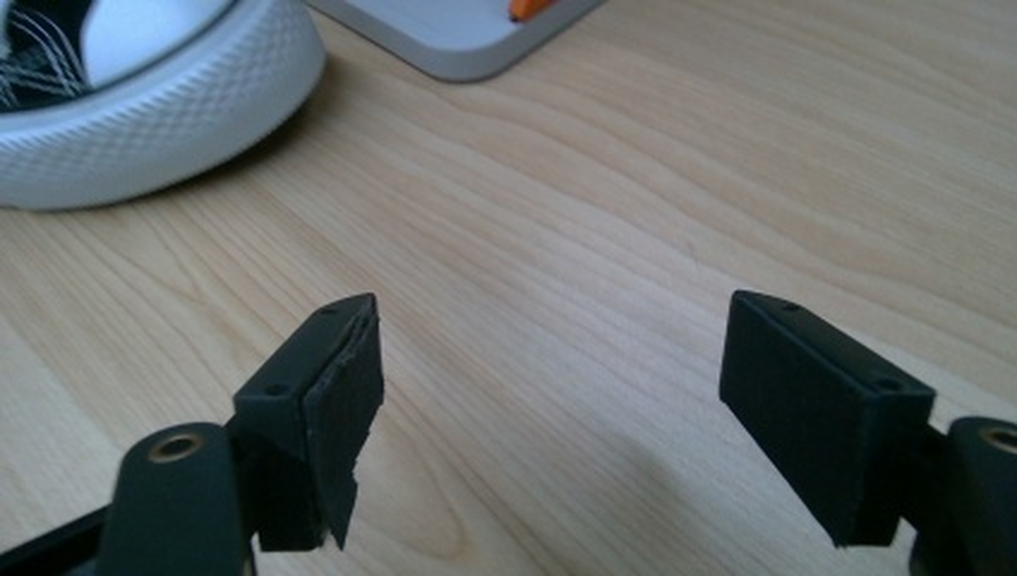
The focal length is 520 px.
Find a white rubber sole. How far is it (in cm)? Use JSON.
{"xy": [99, 150], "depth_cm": 14.8}
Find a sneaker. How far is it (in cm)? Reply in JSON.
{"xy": [149, 85], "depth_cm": 14.3}
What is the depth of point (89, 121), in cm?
14.3
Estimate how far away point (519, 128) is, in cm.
18.2
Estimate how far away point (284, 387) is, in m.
0.06
